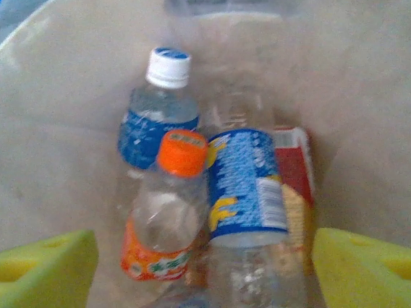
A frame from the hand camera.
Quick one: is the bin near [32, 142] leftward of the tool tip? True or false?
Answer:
true
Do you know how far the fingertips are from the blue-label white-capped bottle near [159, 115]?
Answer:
12.8 centimetres
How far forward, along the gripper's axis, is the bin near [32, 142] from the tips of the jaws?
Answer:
9.3 centimetres
